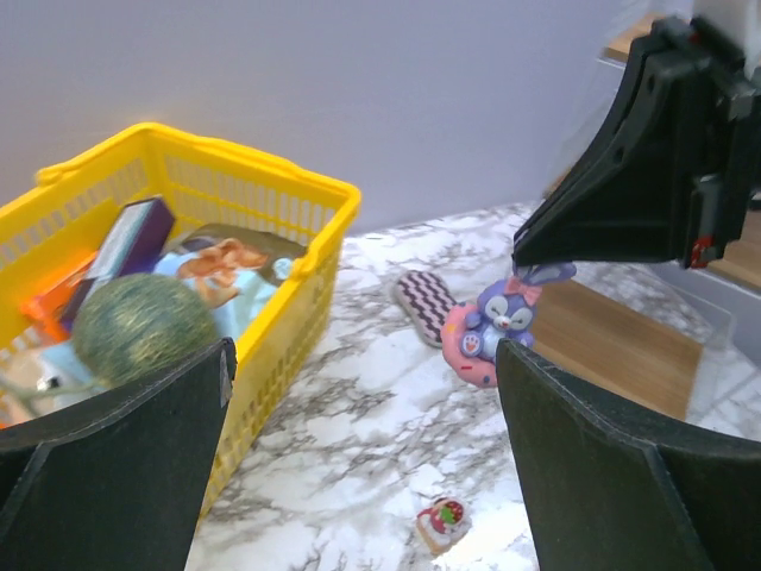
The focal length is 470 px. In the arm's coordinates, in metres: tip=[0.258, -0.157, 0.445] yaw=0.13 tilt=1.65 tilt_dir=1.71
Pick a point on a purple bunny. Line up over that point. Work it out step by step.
Purple bunny: pixel (505, 314)
Where the gripper would land: below the image
Gap right in the image ≈ 0.087 m
Gap up in the image ≈ 0.096 m
Image right, in the arm's axes = (cos(yaw), sin(yaw)) = (cos(0.13), sin(0.13)) = (0.992, 0.130)
Image up, in the arm's axes = (-sin(yaw), cos(yaw)) = (-0.130, 0.992)
Move = gap right × image right + gap up × image up = 0.087 × (0.992, 0.130) + 0.096 × (-0.130, 0.992) = (0.074, 0.107) m
Target = tip + move = (0.258, -0.157) + (0.074, 0.107) = (0.332, -0.050) m
Distance to move = √(0.074² + 0.107²) = 0.130 m
Already lined up (within 0.02 m)? 0.130 ≥ 0.02, so no
